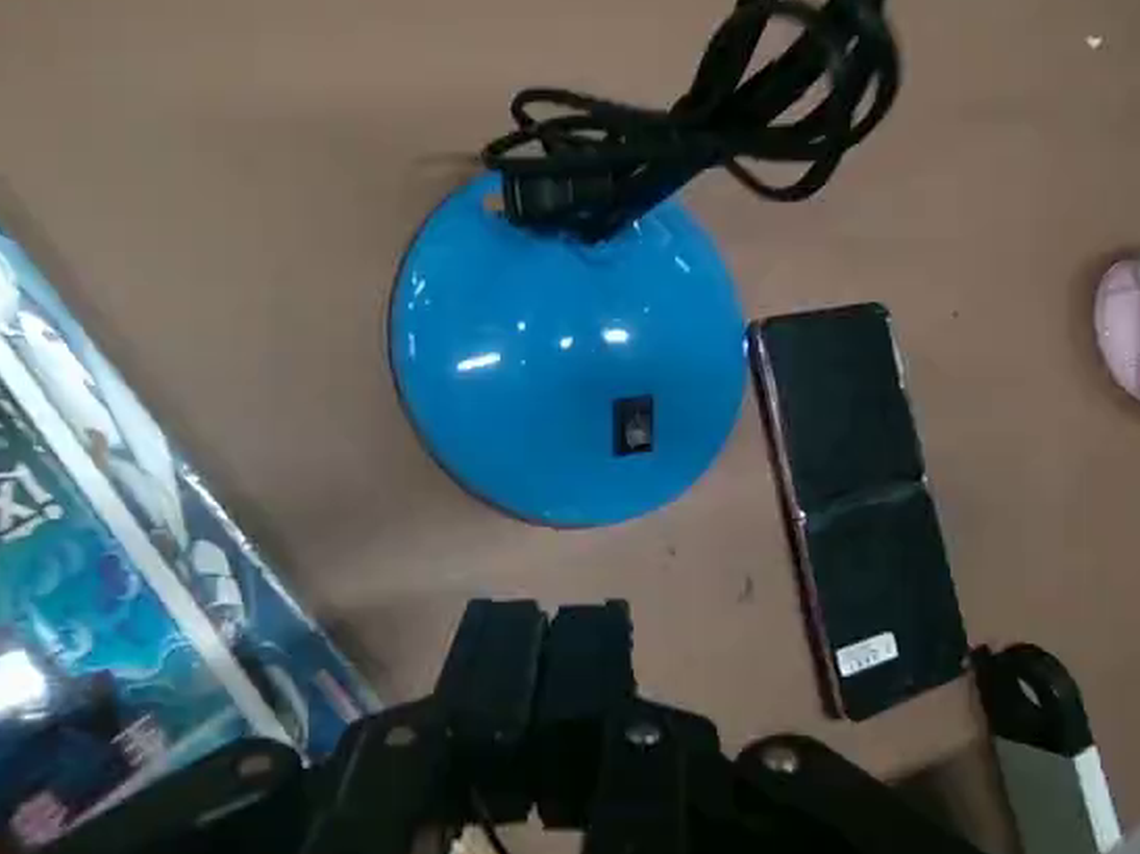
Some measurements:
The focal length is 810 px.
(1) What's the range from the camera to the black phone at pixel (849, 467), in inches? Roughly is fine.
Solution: The camera is 13 inches from the black phone at pixel (849, 467).
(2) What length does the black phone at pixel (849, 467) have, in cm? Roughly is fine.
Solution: I'd say 17 centimeters.
